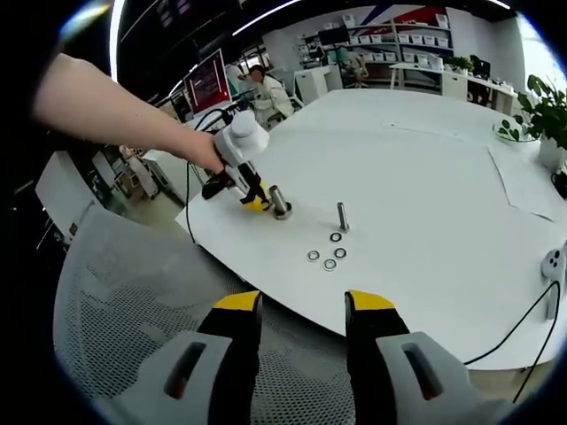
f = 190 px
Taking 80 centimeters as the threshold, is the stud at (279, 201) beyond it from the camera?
Nope.

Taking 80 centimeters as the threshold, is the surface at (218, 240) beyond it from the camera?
Nope.

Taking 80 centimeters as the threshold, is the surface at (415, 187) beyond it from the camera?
Nope.

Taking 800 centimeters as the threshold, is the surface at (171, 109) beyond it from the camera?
Nope.

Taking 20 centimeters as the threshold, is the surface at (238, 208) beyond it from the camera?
Yep.

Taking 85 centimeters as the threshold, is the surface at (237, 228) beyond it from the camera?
Nope.

